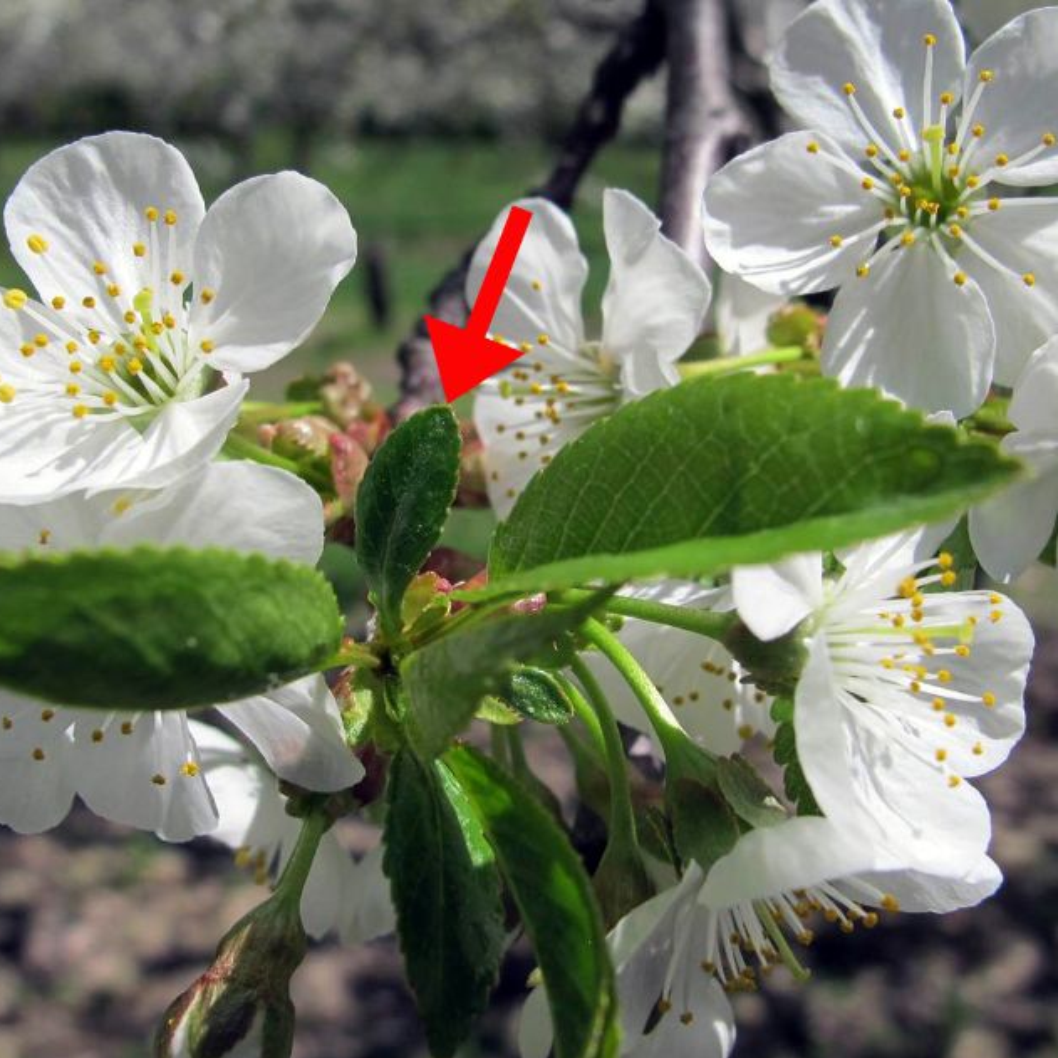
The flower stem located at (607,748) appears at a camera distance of 6in.
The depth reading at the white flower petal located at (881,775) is 5in.
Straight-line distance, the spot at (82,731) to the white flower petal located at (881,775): 2in.
